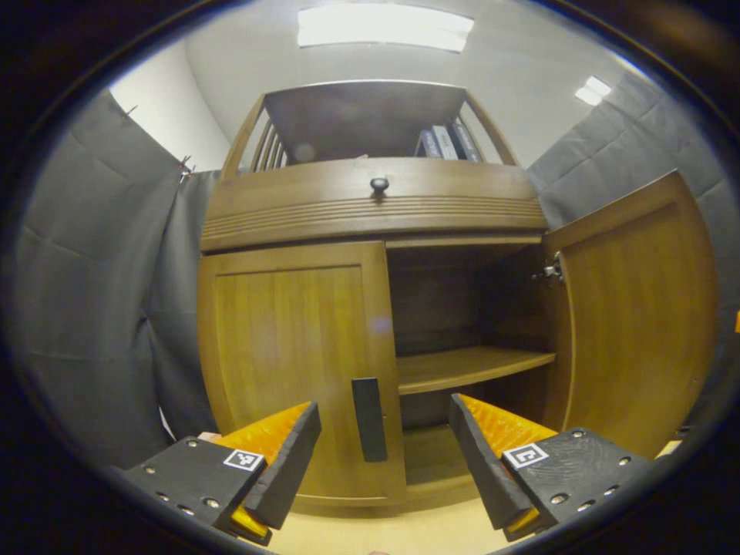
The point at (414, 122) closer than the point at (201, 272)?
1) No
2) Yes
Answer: 1
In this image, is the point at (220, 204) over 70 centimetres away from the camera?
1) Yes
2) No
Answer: 2
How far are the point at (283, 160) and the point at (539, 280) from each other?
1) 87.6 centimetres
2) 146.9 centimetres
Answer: 1
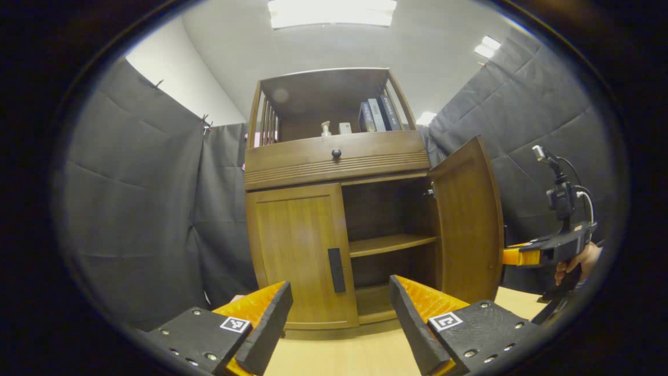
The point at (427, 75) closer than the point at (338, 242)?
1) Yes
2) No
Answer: 2
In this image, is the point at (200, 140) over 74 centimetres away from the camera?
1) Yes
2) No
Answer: 1
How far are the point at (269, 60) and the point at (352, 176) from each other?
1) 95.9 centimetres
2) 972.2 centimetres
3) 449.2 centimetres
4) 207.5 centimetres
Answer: 4
